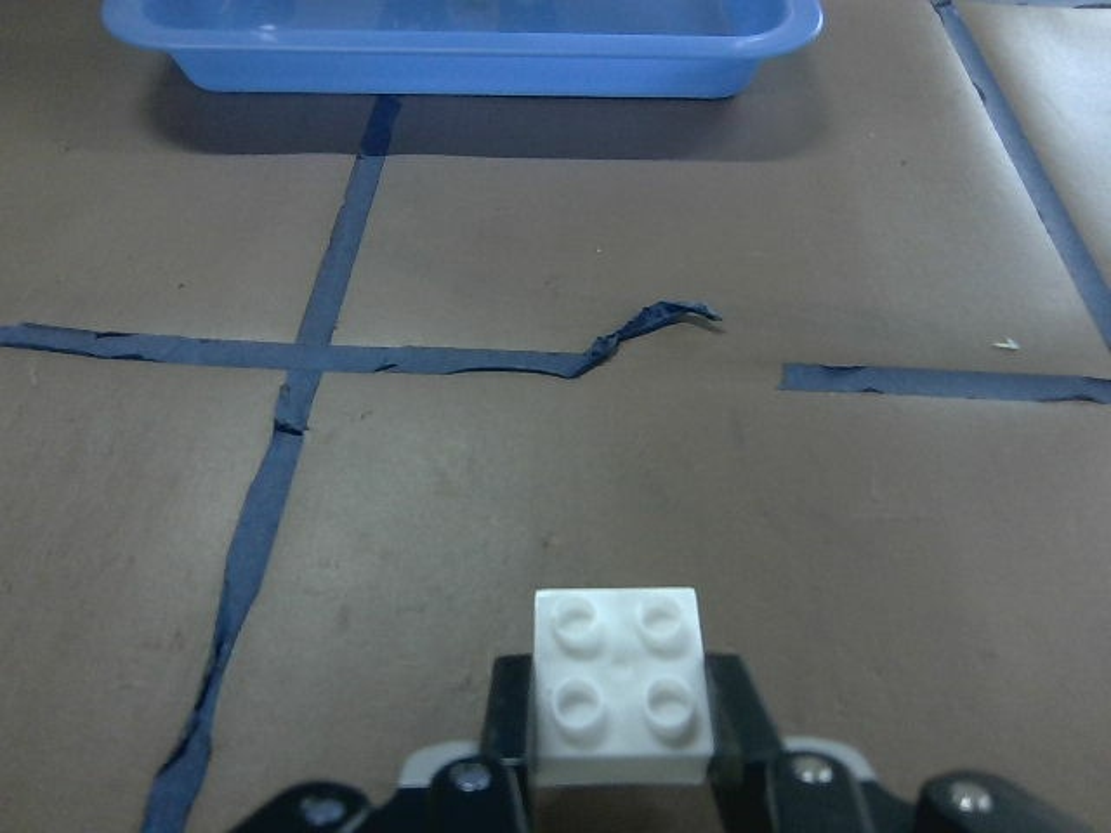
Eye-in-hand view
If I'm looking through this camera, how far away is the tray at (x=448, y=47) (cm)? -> Roughly 27 cm from the viewpoint.
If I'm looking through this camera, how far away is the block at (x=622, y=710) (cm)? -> Roughly 14 cm from the viewpoint.
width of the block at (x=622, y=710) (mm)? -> I'd estimate 31 mm.
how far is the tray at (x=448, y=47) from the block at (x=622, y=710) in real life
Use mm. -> It comes to 225 mm.
